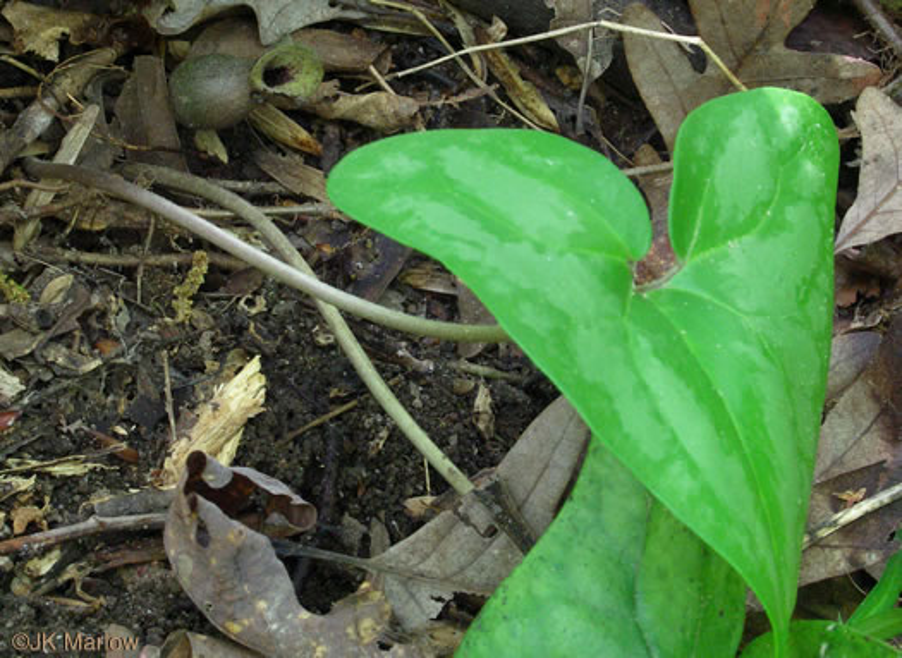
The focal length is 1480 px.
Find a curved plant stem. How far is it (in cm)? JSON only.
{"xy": [263, 258], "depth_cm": 25.0}
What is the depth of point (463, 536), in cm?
25.7
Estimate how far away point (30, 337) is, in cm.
26.7
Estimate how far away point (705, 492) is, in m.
0.203
